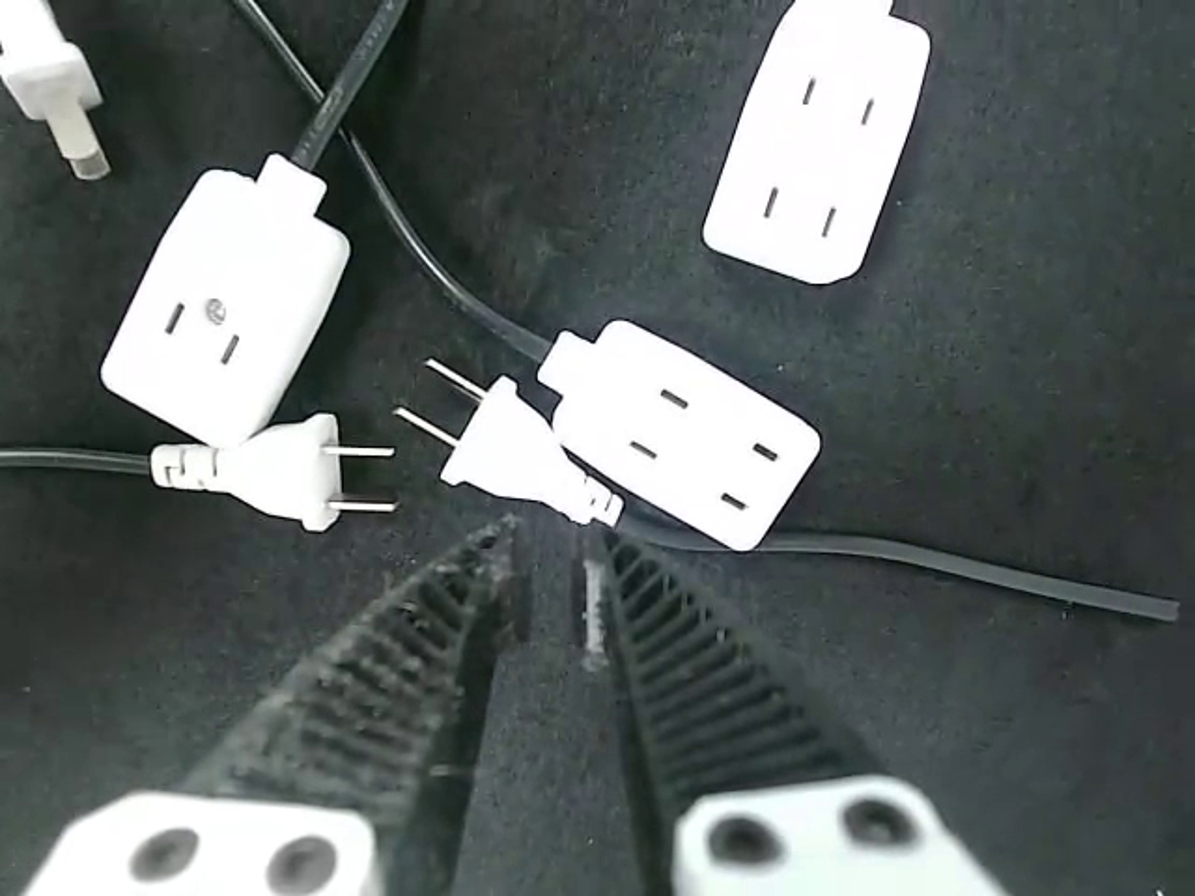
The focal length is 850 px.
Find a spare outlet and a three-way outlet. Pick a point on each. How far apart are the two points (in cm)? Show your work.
Spare outlet: pixel (820, 139), depth ≈ 16.0 cm
Three-way outlet: pixel (693, 434), depth ≈ 16.9 cm
Gap in the image plane ≈ 6.0 cm
Depth gap = 16.9 - 16.0 = 0.9 cm
Straight-line distance = √(gap in the image plane² + depth gap²) = √(6.0² + 0.9²) = 6.1 cm
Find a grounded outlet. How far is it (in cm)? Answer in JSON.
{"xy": [224, 308], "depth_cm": 16.5}
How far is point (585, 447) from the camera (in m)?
0.172
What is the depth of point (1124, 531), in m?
0.190
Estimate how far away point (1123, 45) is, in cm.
17.4
